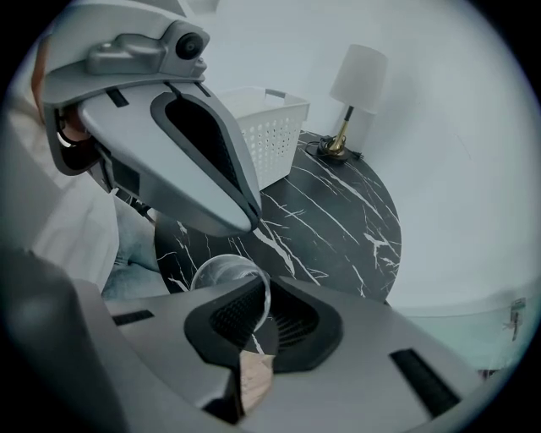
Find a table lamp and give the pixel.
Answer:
[355,85]

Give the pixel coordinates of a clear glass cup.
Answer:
(221, 282)

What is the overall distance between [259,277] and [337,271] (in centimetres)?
23.2

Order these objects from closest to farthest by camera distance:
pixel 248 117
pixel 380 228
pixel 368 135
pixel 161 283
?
pixel 248 117 < pixel 161 283 < pixel 380 228 < pixel 368 135

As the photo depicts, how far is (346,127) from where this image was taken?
13.89 inches

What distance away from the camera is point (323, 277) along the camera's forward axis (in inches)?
9.86

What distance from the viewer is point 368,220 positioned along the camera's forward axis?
0.32 meters

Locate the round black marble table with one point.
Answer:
[338, 212]

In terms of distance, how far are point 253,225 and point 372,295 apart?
345 millimetres

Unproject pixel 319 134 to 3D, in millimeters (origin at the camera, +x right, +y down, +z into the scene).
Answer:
(232, -396, 546)

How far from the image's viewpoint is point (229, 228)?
63mm

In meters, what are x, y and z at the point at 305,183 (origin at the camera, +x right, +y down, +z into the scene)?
(0.104, -0.098, 0.379)

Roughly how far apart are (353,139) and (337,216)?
0.38 metres

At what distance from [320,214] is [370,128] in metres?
0.41

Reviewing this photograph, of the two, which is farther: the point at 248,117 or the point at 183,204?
the point at 248,117

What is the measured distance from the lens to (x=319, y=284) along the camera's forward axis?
0.24 m

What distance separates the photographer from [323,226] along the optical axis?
0.31 meters

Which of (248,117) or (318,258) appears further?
(318,258)

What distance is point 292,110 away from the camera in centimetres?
19.3

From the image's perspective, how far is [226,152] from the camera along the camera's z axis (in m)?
0.07
